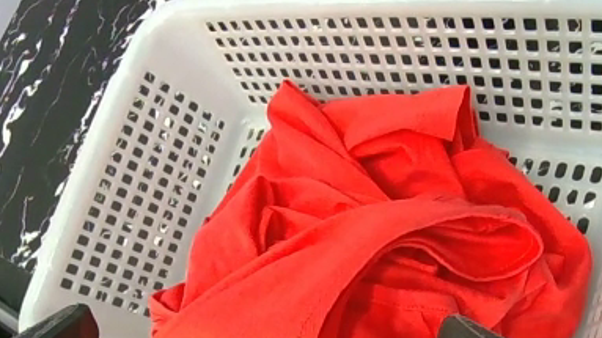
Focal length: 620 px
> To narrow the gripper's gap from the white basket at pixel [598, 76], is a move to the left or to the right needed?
right
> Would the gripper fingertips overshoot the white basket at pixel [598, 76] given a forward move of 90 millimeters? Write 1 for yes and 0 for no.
0
